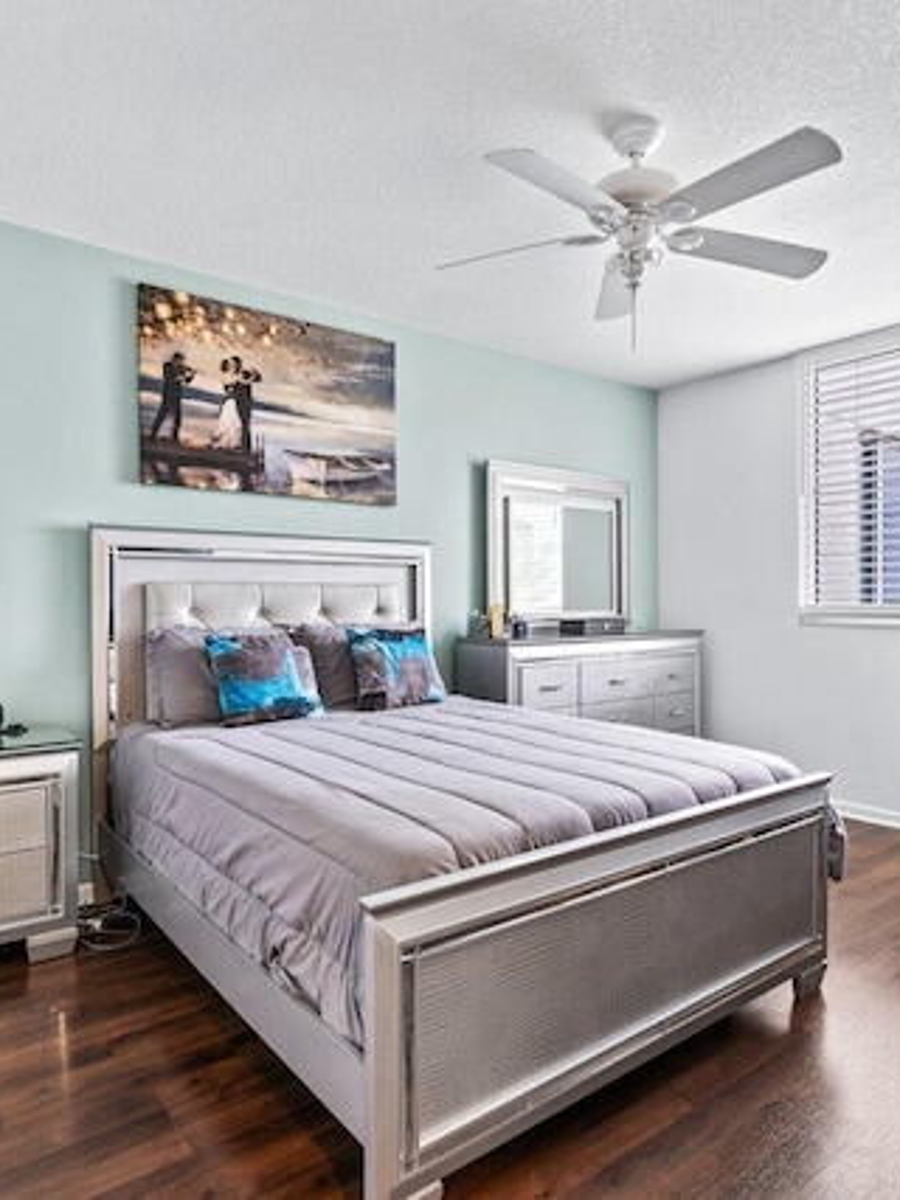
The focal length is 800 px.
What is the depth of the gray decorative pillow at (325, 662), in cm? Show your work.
Edges: (317, 621), (335, 709)
Physical size ≈ 39.7 cm
Size in pixels = √((335 - 317)² + (709 - 621)²) = 90 px
Distance from the camera = focal length · physical size / size in pixels = 800 · 39.7 / 90 = 352.9 cm
